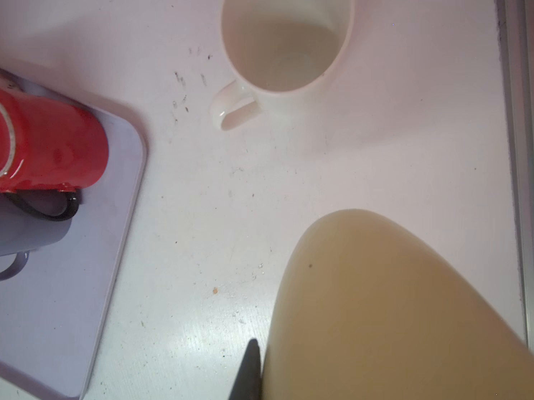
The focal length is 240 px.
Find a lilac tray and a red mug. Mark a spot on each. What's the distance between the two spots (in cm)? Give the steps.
Lilac tray: at (24, 324), depth ≈ 33.3 cm
Red mug: at (24, 141), depth ≈ 19.8 cm
Difference across the image ≈ 24.3 cm
Depth difference = 33.3 − 19.8 = 13.5 cm
Total distance = √(difference across the image² + depth difference²) = √(24.3² + 13.5²) = 27.8 cm
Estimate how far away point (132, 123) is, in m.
0.27
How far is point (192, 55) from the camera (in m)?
0.25
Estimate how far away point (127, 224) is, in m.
0.29
